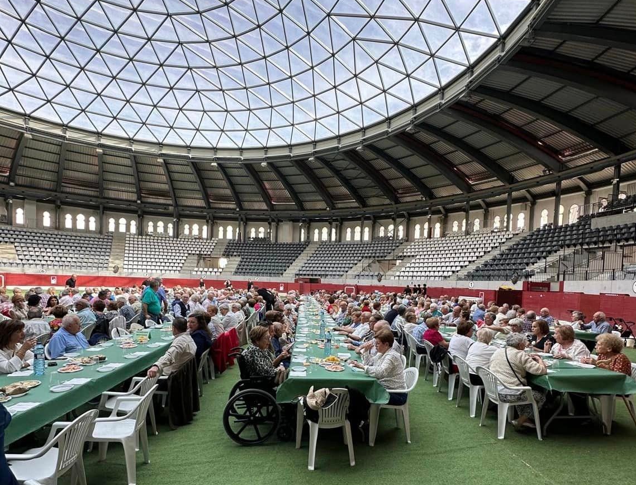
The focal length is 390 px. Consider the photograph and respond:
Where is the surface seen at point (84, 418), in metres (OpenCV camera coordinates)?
(-2.66, 2.00, 4.41)

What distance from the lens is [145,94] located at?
115ft

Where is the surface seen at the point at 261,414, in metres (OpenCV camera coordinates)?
(-1.03, 3.16, 7.15)

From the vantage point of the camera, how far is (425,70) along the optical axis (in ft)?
83.9

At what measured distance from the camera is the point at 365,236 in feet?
170

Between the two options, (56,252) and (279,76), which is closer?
(279,76)

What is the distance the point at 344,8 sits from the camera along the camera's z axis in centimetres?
2382

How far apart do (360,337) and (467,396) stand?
313 centimetres

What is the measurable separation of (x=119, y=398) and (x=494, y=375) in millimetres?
6490

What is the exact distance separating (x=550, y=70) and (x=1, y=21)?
3623 centimetres

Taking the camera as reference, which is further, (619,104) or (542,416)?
(619,104)

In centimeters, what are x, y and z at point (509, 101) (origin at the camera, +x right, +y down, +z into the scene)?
(1201, -885, 2436)

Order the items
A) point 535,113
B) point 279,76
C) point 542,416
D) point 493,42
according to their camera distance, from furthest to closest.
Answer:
point 279,76 > point 535,113 > point 493,42 > point 542,416

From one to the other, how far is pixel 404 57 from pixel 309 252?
29888 millimetres

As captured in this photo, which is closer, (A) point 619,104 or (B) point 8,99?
(A) point 619,104

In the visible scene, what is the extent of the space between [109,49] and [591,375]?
3634cm

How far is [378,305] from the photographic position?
17.0 m

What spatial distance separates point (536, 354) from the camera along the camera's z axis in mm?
8028

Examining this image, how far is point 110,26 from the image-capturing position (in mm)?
28510

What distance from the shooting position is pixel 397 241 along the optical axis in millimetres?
46632

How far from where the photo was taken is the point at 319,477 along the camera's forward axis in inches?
223

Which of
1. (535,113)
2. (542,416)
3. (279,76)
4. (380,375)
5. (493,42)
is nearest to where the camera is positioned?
(380,375)

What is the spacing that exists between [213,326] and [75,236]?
42.6 m
